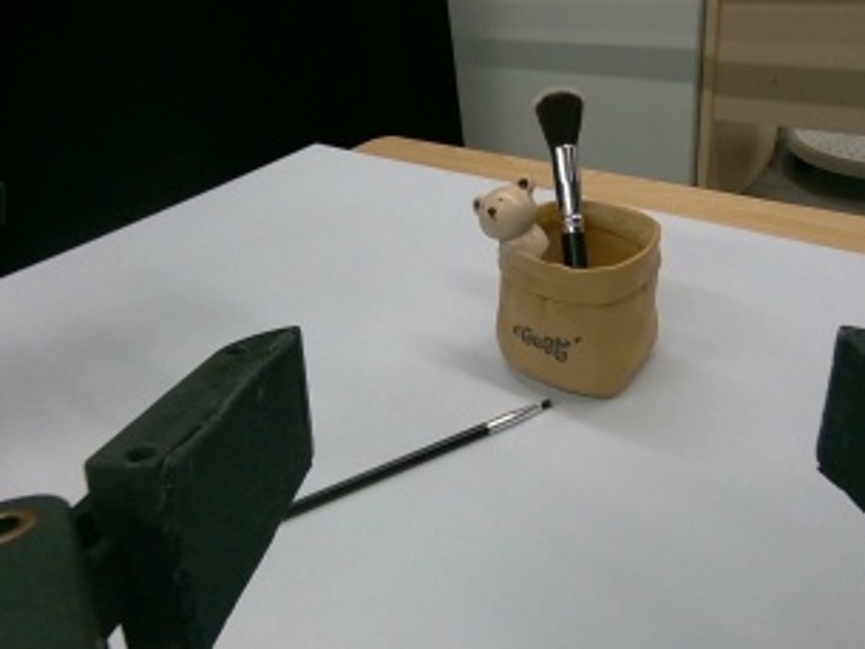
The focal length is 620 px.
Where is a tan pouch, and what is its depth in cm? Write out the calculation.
Position in the image: (574, 313)
Edge pixels: (501, 295), (654, 301)
Apparent size = √((654 - 501)² + (301 - 295)²) = 153 px
Actual size ≈ 7.4 cm
Depth = focal length × actual size / apparent size = 620 × 7.4 / 153 = 30.0 cm
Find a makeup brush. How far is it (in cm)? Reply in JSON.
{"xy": [557, 106], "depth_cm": 31.3}
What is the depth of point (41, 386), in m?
0.370
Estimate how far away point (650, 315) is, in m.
0.302
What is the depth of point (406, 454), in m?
0.293
